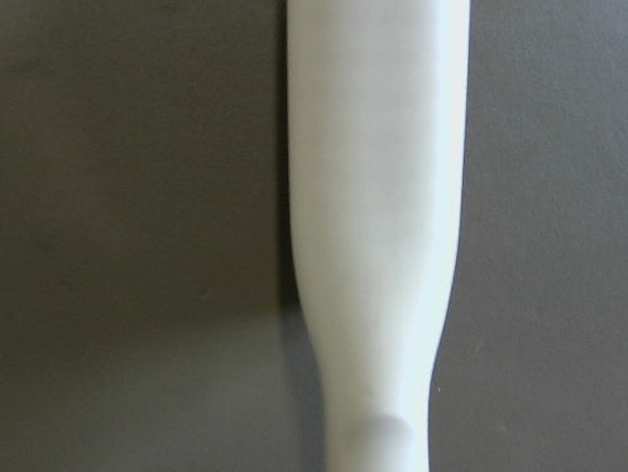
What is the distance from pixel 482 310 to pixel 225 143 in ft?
0.313

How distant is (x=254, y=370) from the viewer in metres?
0.186

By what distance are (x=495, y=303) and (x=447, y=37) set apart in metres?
0.096

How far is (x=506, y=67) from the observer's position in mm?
175

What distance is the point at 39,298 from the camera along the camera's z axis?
0.588 ft

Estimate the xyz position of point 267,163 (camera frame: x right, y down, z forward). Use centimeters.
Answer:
(-1.4, -2.2, 17.6)

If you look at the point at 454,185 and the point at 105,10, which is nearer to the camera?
the point at 454,185

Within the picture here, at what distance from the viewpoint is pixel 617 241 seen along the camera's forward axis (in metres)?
0.186

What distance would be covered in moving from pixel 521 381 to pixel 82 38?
0.172 metres

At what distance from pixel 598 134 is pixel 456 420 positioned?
100 mm

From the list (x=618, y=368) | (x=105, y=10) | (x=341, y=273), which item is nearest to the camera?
(x=341, y=273)

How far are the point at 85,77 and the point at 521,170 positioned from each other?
13.4 centimetres

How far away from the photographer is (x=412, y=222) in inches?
4.58

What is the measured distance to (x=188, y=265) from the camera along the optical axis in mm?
180

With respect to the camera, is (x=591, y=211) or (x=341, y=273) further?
(x=591, y=211)

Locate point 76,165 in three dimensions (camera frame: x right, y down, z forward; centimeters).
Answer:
(-7.2, -2.1, 17.3)

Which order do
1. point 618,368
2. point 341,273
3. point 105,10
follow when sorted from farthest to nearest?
1. point 618,368
2. point 105,10
3. point 341,273

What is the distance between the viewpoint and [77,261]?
0.178 m

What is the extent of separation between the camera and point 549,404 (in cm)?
19.3

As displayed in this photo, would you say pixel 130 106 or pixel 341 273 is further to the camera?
pixel 130 106

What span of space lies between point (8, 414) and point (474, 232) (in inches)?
6.22

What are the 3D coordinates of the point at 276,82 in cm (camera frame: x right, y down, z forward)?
(-1.1, -4.6, 17.2)

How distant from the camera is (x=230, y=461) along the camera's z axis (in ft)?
0.626
